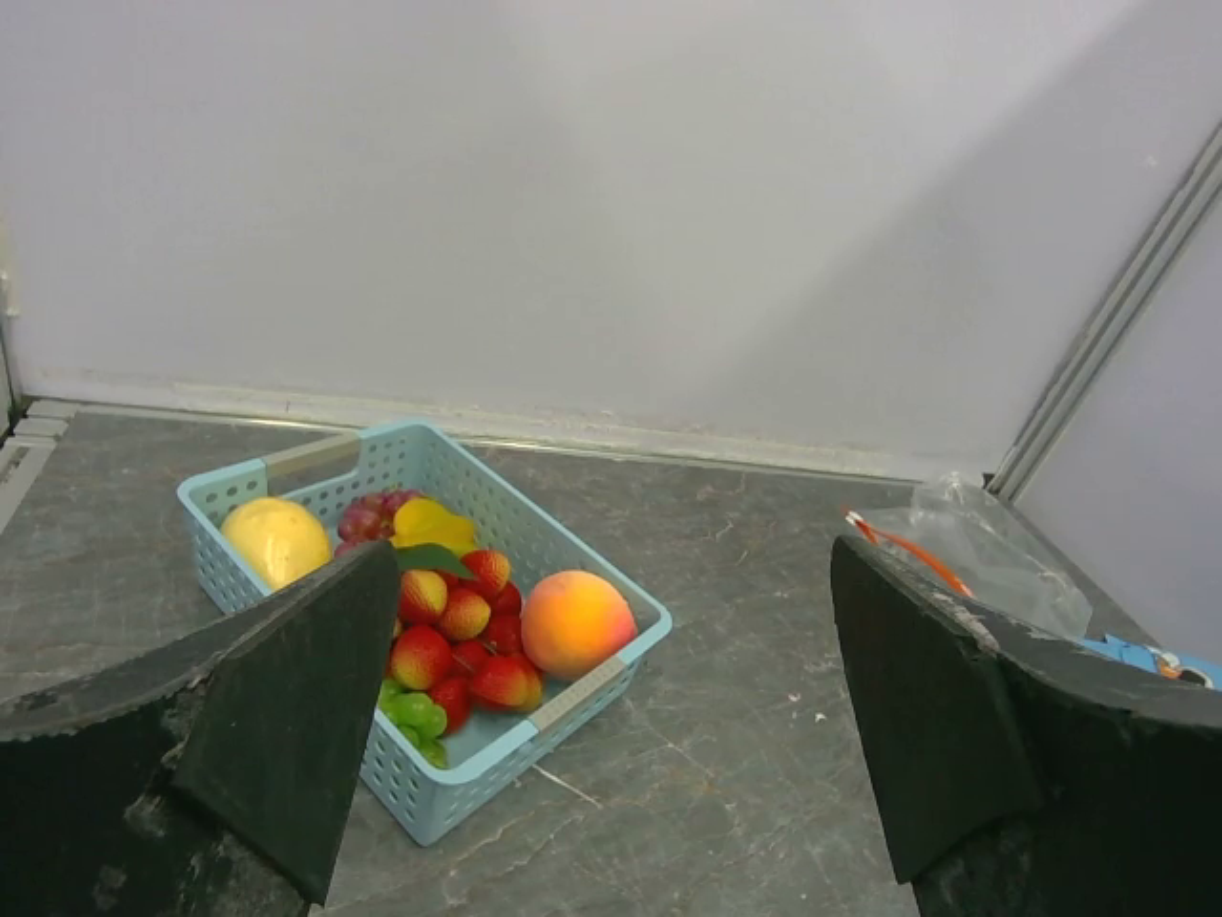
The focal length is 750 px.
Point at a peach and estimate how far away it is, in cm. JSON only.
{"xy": [579, 621], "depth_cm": 49.4}
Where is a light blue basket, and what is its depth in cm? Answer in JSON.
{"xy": [426, 797], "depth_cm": 39.1}
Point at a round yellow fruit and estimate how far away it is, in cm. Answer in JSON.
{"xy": [277, 535], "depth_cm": 50.1}
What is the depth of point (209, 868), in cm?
8.0
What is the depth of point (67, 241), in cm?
62.6
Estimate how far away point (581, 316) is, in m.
0.786
